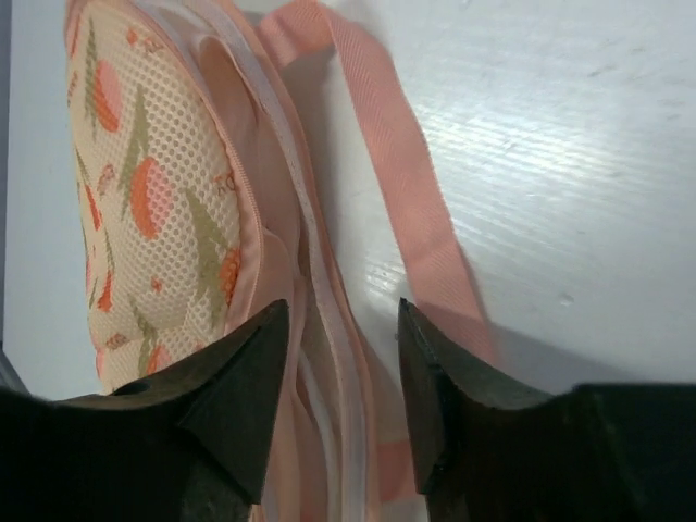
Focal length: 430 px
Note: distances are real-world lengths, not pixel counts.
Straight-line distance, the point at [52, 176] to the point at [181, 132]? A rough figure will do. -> About 0.31 m.
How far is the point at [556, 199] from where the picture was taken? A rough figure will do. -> About 0.13 m.
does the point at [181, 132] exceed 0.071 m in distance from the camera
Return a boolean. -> True
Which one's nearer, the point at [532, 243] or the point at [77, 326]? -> The point at [532, 243].
